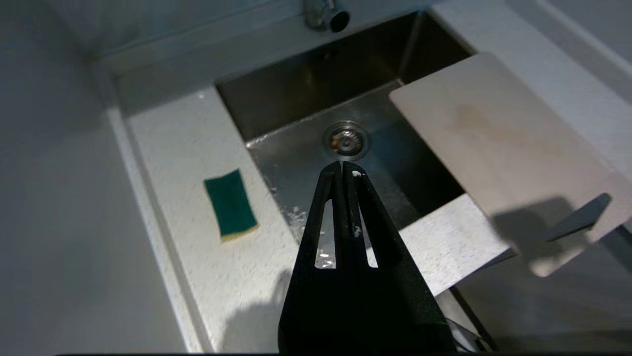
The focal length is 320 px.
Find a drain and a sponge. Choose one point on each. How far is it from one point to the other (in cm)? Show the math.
Drain: pixel (345, 142), depth ≈ 79.7 cm
Sponge: pixel (224, 187), depth ≈ 48.6 cm
Gap in the image plane ≈ 23.9 cm
Depth gap = 79.7 - 48.6 = 31.1 cm
Straight-line distance = √(gap in the image plane² + depth gap²) = √(23.9² + 31.1²) = 39.2 cm
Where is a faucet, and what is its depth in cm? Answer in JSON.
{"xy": [323, 19], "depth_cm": 59.1}
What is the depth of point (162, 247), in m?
0.40
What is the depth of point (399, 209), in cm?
71.0
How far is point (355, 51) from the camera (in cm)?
71.2
